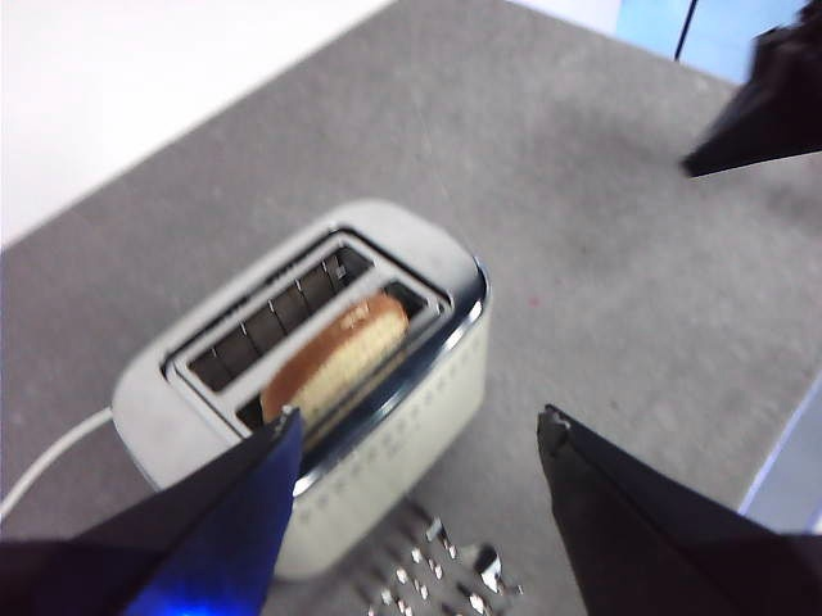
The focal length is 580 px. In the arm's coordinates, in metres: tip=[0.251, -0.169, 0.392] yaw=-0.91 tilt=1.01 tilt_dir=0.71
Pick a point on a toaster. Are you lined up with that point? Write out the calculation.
Toaster: at (384, 411)
Going straight down, the gripper lands: below the image
Gap right in the image ≈ -0.040 m
Gap up in the image ≈ 0.106 m
Image right, in the arm's axes = (cos(yaw), sin(yaw)) = (cos(-0.91), sin(-0.91)) = (0.614, -0.790)
Image up, in the arm's axes = (-sin(yaw), cos(yaw)) = (0.790, 0.614)
Move = gap right · image right + gap up · image up = -0.040 · (0.614, -0.790) + 0.106 · (0.790, 0.614) = (0.059, 0.097) m
Target = tip + move = (0.251, -0.169) + (0.059, 0.097) = (0.310, -0.072) m
Distance to move = √(0.059² + 0.097²) = 0.114 m
Lined up (within 0.02 m)? 0.114 ≥ 0.02, so no
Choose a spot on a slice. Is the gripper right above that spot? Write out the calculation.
Slice: at (335, 365)
Going straight down, the gripper lands: below the image
Gap right in the image ≈ -0.065 m
Gap up in the image ≈ 0.123 m
Image right, in the arm's axes = (cos(yaw), sin(yaw)) = (cos(-0.91), sin(-0.91)) = (0.614, -0.790)
Image up, in the arm's axes = (-sin(yaw), cos(yaw)) = (0.790, 0.614)
Move = gap right · image right + gap up · image up = -0.065 · (0.614, -0.790) + 0.123 · (0.790, 0.614) = (0.057, 0.127) m
Target = tip + move = (0.251, -0.169) + (0.057, 0.127) = (0.308, -0.042) m
Distance to move = √(0.057² + 0.127²) = 0.139 m
Lined up (within 0.02 m)? 0.139 ≥ 0.02, so no
